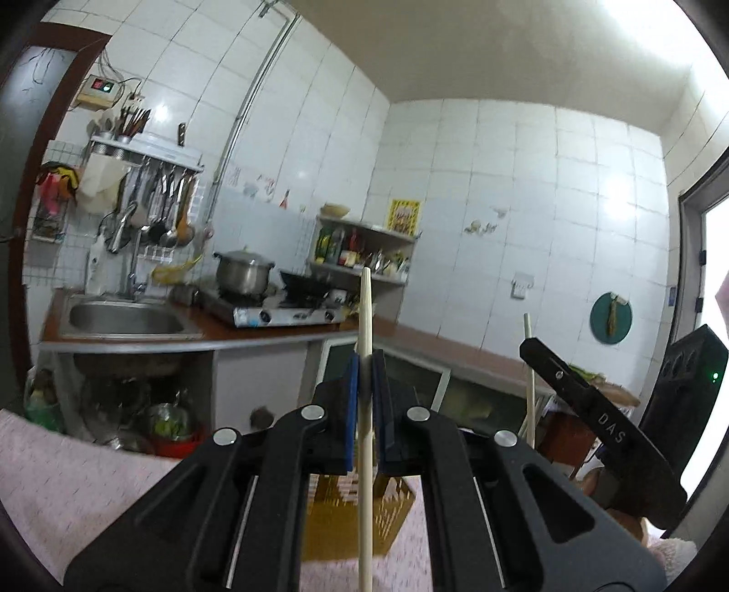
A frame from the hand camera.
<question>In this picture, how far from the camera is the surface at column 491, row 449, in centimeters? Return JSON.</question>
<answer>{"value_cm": 6.4}</answer>
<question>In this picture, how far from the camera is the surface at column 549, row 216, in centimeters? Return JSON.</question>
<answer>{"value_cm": 157.0}</answer>
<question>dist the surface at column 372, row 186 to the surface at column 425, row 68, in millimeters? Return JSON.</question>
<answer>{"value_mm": 1140}</answer>
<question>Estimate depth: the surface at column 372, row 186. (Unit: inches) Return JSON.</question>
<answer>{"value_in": 91.6}</answer>
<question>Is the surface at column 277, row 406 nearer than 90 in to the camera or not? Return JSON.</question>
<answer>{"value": true}</answer>
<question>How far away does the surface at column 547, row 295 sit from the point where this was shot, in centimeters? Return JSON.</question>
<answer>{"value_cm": 156.7}</answer>
